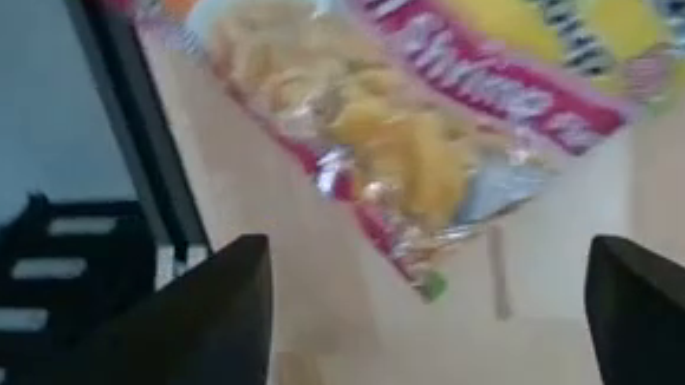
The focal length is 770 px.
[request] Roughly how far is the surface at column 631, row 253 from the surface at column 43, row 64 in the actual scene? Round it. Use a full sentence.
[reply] Going straight from the surface at column 631, row 253 to the surface at column 43, row 64 covers 110 centimeters.
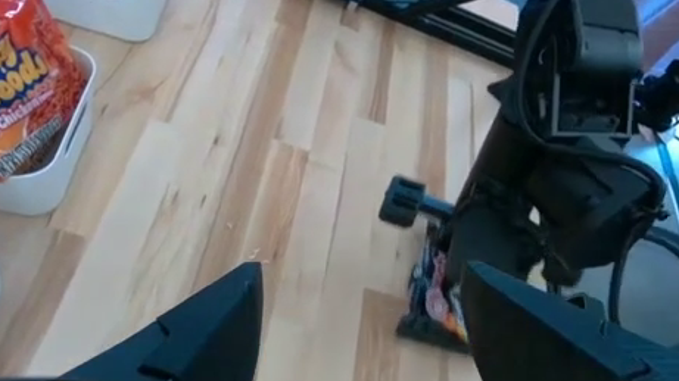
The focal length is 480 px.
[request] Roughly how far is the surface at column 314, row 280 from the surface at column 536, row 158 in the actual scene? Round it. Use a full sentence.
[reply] Going straight from the surface at column 314, row 280 to the surface at column 536, row 158 covers 24 centimeters.
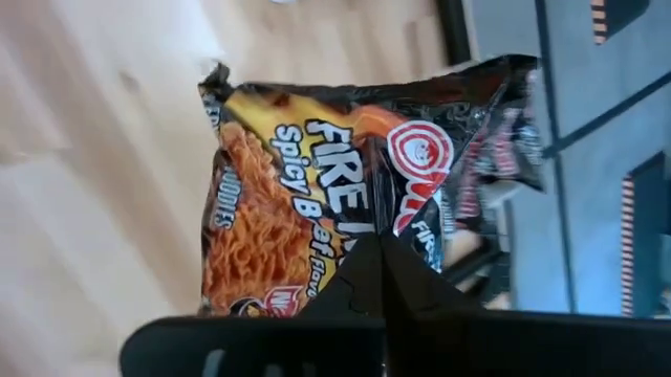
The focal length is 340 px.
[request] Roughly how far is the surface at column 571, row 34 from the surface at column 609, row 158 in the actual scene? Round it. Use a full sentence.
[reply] Going straight from the surface at column 571, row 34 to the surface at column 609, row 158 covers 86 centimeters.
